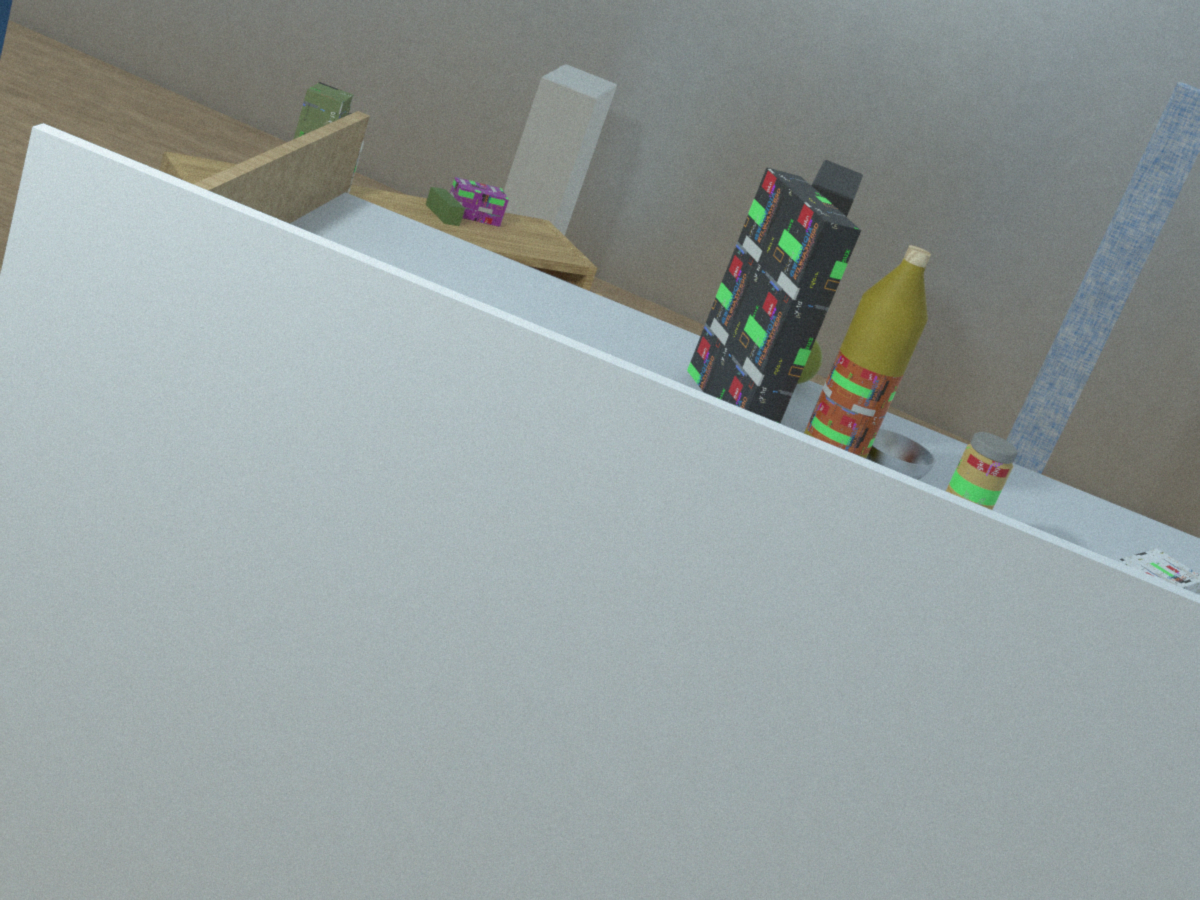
Are the camera and the bowl seen at (901, 454) separated by more than 100 cm? (Y/N)
Y

Please tell me the depth of the bottle seen at (873, 358) as seen from the camera.
221 cm

The box seen at (773, 296): more than 100 cm from the lens or not? (Y/N)
Y

Between the bowl seen at (901, 454) and pixel (795, 224), what's the distance?
36 cm

What depth would a depth sensor at the camera report for pixel (823, 850)?
170 cm

What's the as-the-crow-flies distance from the bottle seen at (873, 358) to the box seen at (773, 296)?
16 cm

Next, the distance between pixel (735, 250) and pixel (61, 351).
100 cm

